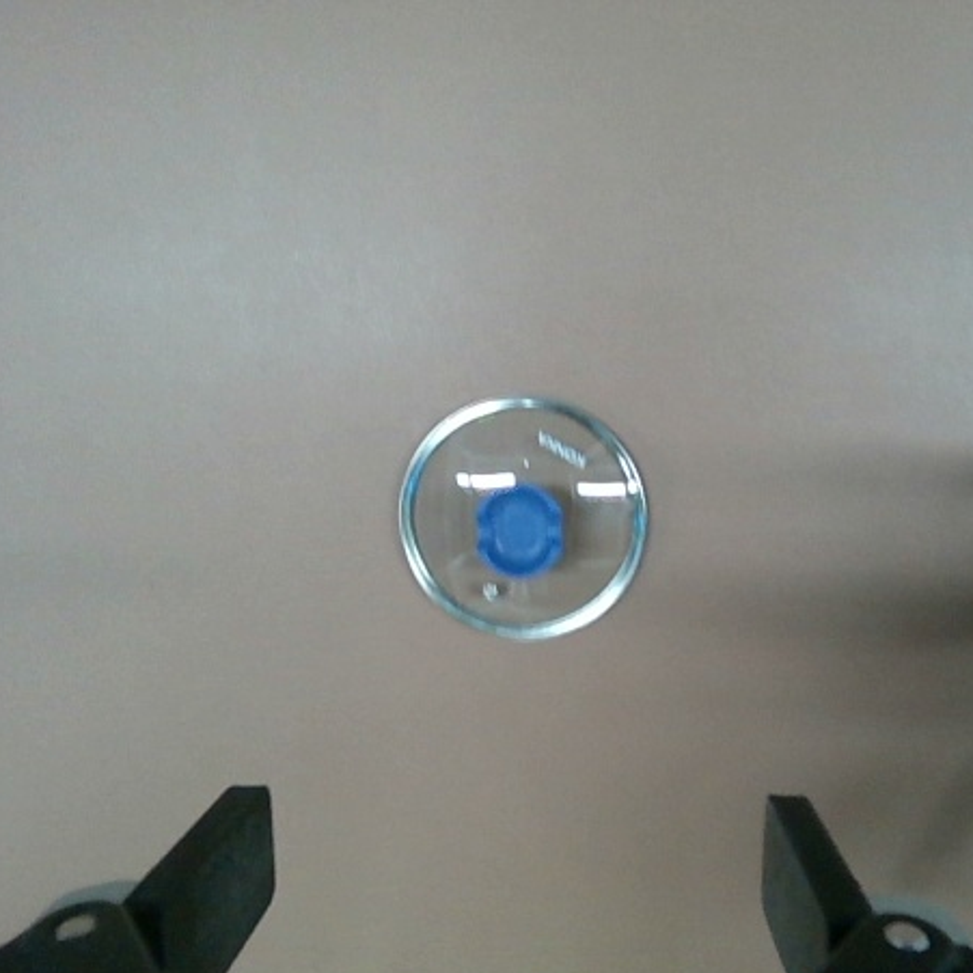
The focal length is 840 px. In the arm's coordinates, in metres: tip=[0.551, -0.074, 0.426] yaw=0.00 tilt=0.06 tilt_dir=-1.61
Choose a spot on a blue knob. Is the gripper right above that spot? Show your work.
Blue knob: at (518, 518)
Going straight down, the gripper lands at: (557, 538)
Error right in the image ≈ -0.025 m
Error up in the image ≈ 0.014 m
Image right, in the arm's axes = (cos(yaw), sin(yaw)) = (cos(0.00), sin(0.00)) = (1.000, 0.000)
Image up, in the arm's axes = (-sin(yaw), cos(yaw)) = (0.000, 1.000)
Move = error right × image right + error up × image up = -0.025 × (1.000, 0.000) + 0.014 × (0.000, 1.000) = (-0.025, 0.014) m
New position = tip + move = (0.551, -0.074) + (-0.025, 0.014) = (0.526, -0.060) m
Distance to move = √((-0.025)² + 0.014²) = 0.029 m
Lined up (within 0.02 m)? 0.029 ≥ 0.02, so no
